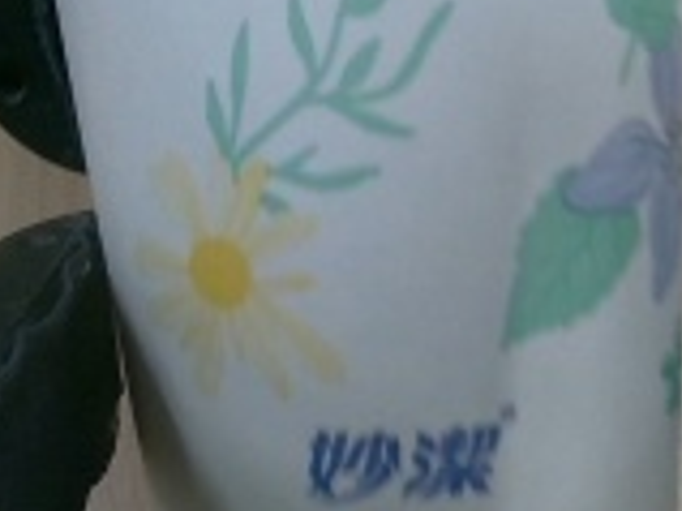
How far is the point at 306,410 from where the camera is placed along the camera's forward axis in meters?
0.075

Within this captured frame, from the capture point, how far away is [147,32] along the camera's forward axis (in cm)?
7.0

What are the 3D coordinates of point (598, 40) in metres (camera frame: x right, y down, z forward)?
(0.019, -0.016, 0.067)

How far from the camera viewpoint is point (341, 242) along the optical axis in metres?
0.070

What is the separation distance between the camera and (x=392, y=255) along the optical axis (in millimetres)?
70

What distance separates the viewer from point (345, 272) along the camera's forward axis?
0.071 m

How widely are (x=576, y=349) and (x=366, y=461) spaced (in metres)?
0.019

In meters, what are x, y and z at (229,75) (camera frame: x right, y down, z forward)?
(-0.008, -0.013, 0.068)

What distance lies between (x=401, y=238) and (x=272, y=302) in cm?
1.2

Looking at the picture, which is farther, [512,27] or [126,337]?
[126,337]

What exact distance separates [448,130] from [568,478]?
0.032 meters

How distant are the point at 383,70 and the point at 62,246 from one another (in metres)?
0.038

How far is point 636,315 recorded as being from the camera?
7.6cm

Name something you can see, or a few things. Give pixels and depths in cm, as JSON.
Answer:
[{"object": "cup", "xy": [375, 242], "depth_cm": 7.0}]

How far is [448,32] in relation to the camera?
2.56 inches

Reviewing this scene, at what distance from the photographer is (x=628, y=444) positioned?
0.263 ft
